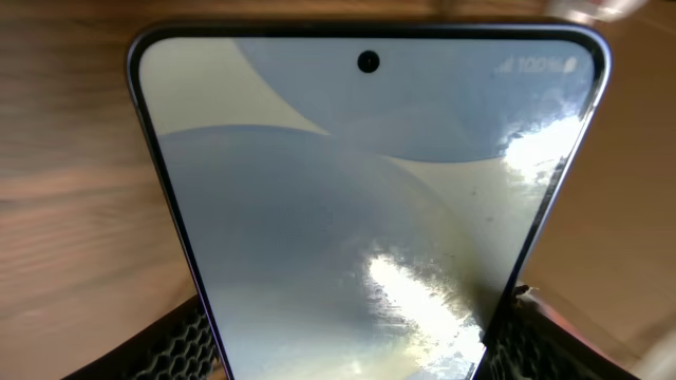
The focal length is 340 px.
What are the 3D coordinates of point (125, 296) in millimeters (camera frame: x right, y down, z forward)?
(-128, 63, 203)

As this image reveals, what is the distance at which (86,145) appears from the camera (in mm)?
131

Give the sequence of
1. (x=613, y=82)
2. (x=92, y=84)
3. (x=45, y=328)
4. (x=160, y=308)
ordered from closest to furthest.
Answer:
(x=92, y=84) < (x=45, y=328) < (x=160, y=308) < (x=613, y=82)

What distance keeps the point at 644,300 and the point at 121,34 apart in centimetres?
101.1

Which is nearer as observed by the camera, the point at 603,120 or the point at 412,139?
the point at 412,139

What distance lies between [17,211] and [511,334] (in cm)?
17.3

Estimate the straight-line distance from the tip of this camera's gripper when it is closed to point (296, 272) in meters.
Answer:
0.025

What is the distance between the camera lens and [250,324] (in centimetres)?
8.7

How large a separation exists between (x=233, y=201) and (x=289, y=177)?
1.3 centimetres

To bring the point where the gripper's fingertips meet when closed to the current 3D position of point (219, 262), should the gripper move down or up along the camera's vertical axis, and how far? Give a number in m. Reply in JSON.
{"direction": "up", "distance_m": 0.018}

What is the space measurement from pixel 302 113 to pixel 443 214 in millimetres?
35

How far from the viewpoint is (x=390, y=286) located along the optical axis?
0.080m

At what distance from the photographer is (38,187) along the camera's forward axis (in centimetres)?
13.0

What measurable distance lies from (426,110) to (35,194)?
5.94 inches

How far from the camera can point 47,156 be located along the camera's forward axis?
0.409 ft

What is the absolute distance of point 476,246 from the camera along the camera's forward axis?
0.074 metres

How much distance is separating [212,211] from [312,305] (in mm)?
33

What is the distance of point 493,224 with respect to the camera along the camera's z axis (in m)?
0.071

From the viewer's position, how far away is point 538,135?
2.43 inches

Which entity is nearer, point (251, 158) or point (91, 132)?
point (251, 158)

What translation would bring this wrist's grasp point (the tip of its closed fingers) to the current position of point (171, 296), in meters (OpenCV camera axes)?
(-0.115, 0.039, 0.141)

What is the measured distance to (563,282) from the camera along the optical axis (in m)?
0.843

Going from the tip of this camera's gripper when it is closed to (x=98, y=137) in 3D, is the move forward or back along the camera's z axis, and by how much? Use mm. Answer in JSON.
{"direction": "forward", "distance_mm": 37}

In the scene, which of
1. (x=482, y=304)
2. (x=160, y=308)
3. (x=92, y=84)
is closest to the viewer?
(x=482, y=304)

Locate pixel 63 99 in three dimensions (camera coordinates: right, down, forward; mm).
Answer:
(-94, -31, 116)

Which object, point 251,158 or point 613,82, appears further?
point 613,82

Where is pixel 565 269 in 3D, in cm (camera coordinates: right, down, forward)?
(55.3, 19.3, 83.1)
